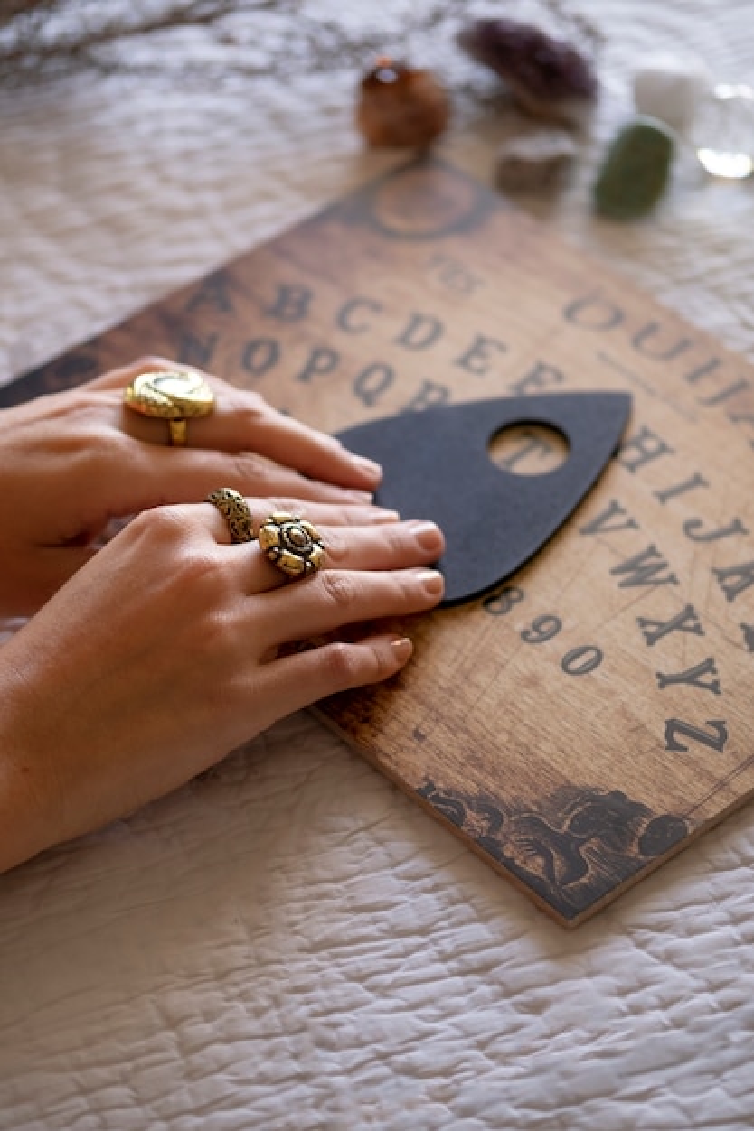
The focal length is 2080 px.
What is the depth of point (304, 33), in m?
0.888
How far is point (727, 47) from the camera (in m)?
0.865
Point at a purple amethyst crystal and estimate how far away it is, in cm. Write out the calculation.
Pixel: (530, 64)
Endpoints: (463, 29), (593, 96)
Size in pixels = √((593 − 463)² + (96 − 29)²) = 146 px
Real size ≈ 5.9 cm
Distance = focal length × real size / size in pixels = 2080 × 5.9 / 146 = 84.1 cm
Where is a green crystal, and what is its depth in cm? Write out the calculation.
Pixel: (635, 168)
Endpoints: (613, 217), (659, 120)
Size in pixels = √((659 − 613)² + (217 − 120)²) = 107 px
Real size ≈ 4.2 cm
Distance = focal length × real size / size in pixels = 2080 × 4.2 / 107 = 81.6 cm
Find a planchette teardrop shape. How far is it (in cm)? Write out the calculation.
Pixel: (481, 486)
Endpoints: (380, 504), (619, 439)
Size in pixels = √((619 − 380)² + (504 − 439)²) = 248 px
Real size ≈ 8.4 cm
Distance = focal length × real size / size in pixels = 2080 × 8.4 / 248 = 70.5 cm
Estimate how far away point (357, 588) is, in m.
0.649
